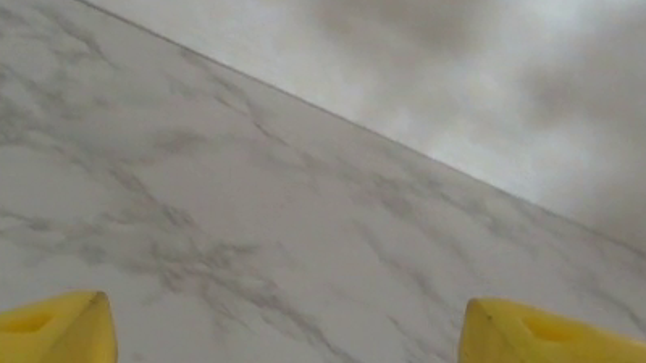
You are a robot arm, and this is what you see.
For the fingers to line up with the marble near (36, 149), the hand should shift 18 cm left.
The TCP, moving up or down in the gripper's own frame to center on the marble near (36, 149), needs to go 15 cm down.
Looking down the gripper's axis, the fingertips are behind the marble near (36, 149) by 30 cm.
